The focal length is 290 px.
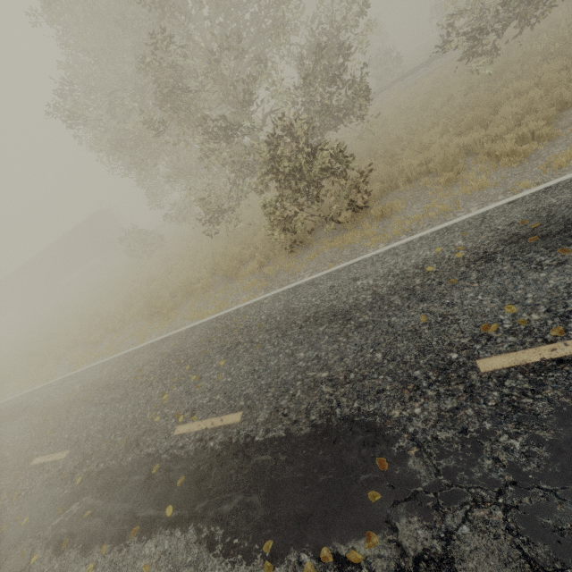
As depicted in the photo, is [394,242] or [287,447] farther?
[394,242]

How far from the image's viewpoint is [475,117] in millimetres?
9281

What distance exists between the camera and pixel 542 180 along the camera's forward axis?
19.0 ft

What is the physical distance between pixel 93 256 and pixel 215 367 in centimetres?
3500

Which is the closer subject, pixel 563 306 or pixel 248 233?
pixel 563 306

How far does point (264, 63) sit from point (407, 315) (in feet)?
34.8

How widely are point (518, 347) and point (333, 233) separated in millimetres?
6271

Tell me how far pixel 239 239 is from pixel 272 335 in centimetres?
756

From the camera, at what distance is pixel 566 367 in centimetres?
297

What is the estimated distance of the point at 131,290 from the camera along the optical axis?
16.0 metres

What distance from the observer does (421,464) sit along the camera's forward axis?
2.99m

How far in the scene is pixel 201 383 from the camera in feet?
19.8

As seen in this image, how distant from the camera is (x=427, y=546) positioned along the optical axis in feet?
8.27

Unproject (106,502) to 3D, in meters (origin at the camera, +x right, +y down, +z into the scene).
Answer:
(-3.06, 3.70, 4.88)

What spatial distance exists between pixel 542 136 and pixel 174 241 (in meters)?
20.6

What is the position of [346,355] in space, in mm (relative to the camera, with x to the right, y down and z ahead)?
(975, 1119, 4621)

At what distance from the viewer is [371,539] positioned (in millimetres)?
2738

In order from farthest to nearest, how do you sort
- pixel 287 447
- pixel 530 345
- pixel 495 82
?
pixel 495 82 → pixel 287 447 → pixel 530 345

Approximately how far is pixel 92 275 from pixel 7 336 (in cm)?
1143

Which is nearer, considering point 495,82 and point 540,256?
point 540,256

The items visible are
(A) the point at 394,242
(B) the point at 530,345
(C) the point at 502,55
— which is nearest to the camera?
(B) the point at 530,345

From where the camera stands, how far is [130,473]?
5117 mm
